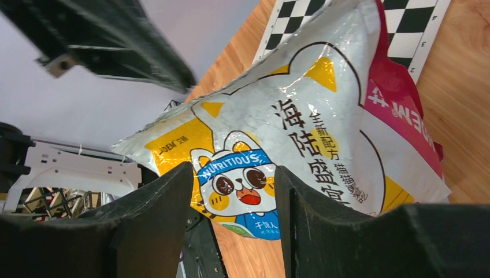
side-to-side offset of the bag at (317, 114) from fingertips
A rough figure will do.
2 inches to the right
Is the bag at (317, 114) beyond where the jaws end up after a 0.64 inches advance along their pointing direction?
yes
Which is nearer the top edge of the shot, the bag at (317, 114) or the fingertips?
the bag at (317, 114)
